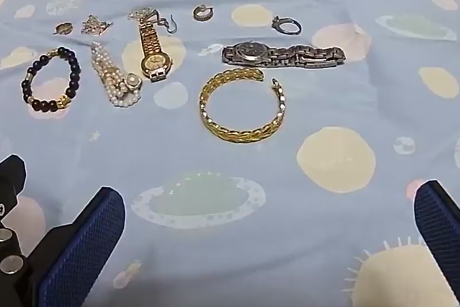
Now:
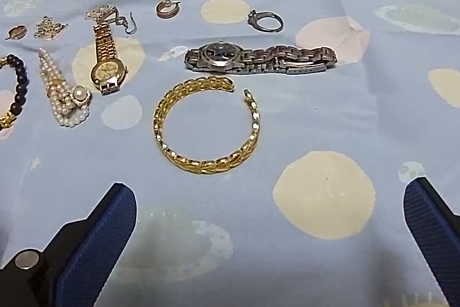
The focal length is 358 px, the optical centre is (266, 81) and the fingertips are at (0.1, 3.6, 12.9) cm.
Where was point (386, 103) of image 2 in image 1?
[384, 92]
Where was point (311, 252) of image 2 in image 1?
[327, 202]
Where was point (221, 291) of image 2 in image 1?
[255, 232]
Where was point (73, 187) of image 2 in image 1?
[129, 155]
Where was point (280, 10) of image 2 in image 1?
[298, 17]
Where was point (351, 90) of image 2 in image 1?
[356, 81]
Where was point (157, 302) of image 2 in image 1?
[204, 242]
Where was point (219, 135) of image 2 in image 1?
[252, 113]
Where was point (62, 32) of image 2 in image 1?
[107, 29]
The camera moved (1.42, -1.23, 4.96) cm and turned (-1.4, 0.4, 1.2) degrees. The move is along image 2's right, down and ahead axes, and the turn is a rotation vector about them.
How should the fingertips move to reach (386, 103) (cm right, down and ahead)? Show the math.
Match in image 1: (384, 92)
Lens distortion: small
Without the rotation = (384, 92) rotated by (1.4, -0.4, -1.2) degrees = (381, 81)
Disparity in y = 81 - 103 = -22 px
Pixels from centre = 81 - 81 = 0 px
Depth = (focal length * move down - pixels from centre * move ahead) / disparity = (358 * (-1.23) - 0 * 4.96) / (-22) = (-440.34 - 0) / (-22) = -440.34 / (-22) = 20.0 cm
Right of the camera ≈ 7.0 cm
Down from the camera ≈ 1.3 cm
From the fingertips = (right, down, depth) - fingertips = (7.0, 1.3, 20.0) - (0.1, 3.6, 12.9) = (6.9, -2.3, 7.1) cm
Between the fingers? no
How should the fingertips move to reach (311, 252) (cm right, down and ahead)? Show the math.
Match in image 1: (327, 202)
Lens distortion: too large to triangulate
Depth by eye ≈ 14.1 cm
Right of the camera ≈ 2.0 cm
Down from the camera ≈ 7.4 cm
From the fingertips = (right, down, depth) - fingertips = (2.0, 7.4, 14.1) - (0.1, 3.6, 12.9) = (1.9, 3.8, 1.2) cm
Between the fingers? no
